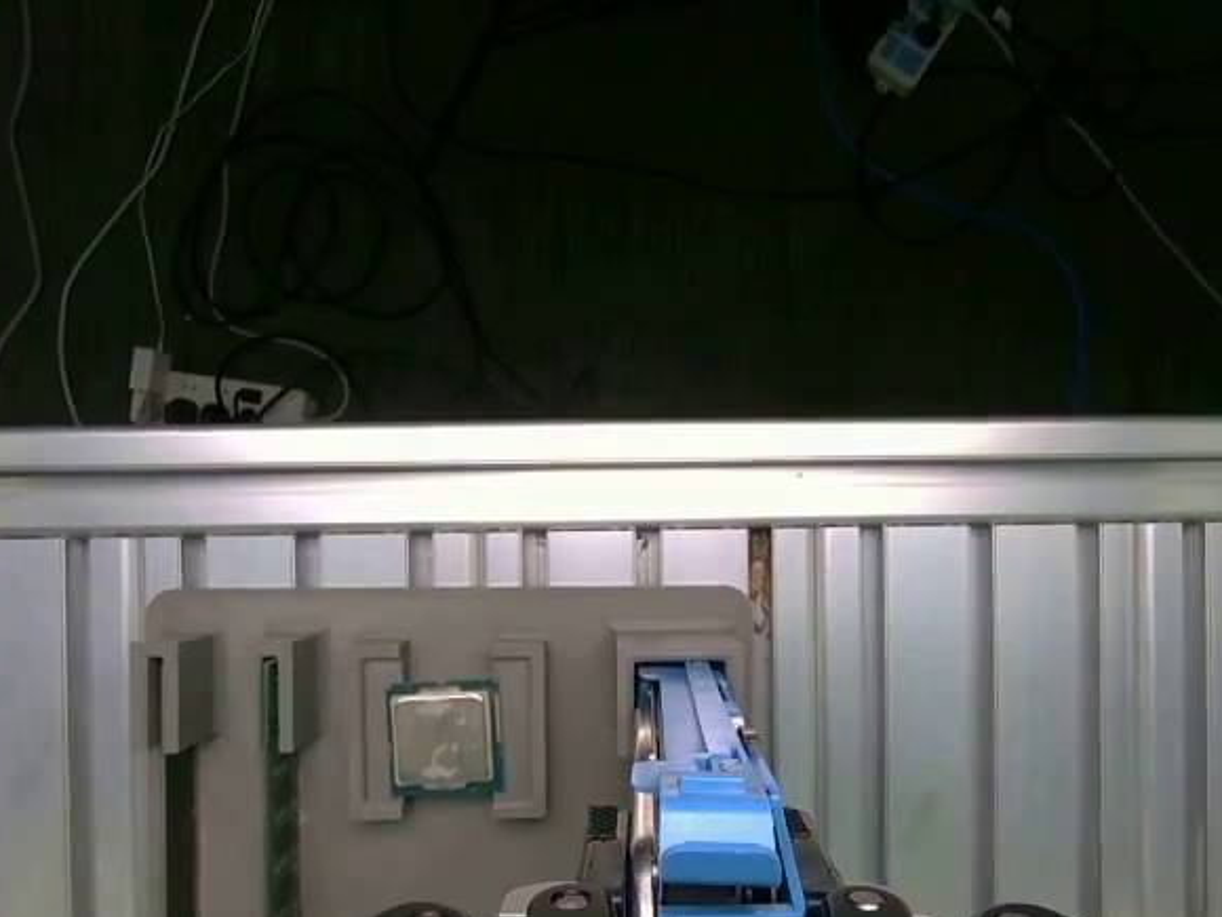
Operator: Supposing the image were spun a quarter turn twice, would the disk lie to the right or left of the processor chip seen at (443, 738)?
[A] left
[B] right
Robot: [A]
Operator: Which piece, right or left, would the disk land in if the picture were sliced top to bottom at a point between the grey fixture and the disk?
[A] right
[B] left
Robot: [A]
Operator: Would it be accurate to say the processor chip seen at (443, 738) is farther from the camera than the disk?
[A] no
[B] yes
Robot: [B]
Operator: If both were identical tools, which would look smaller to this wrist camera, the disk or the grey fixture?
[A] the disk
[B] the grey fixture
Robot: [B]
